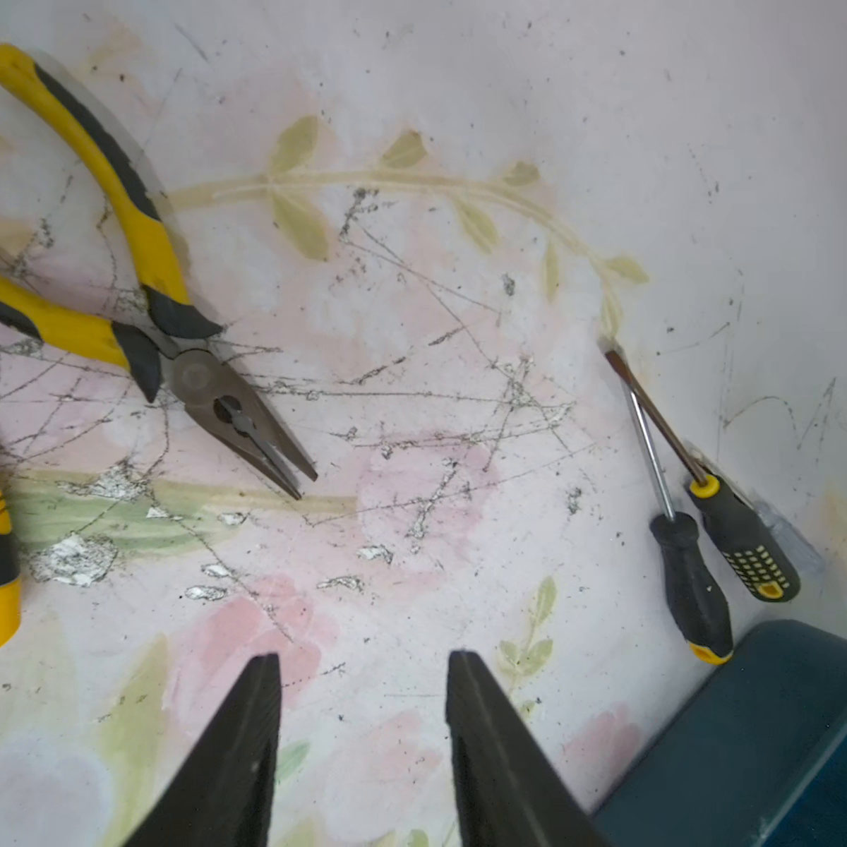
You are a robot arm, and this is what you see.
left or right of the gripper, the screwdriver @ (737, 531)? right
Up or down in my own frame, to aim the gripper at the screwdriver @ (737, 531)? down
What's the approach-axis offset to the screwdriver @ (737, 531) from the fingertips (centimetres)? 14.5
